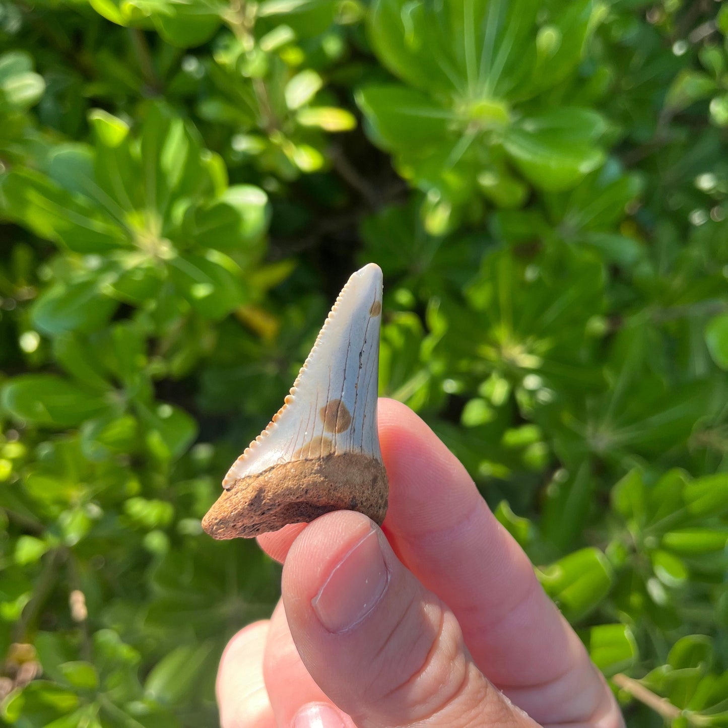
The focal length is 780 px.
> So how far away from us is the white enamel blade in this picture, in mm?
112mm
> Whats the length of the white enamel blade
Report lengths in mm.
38mm
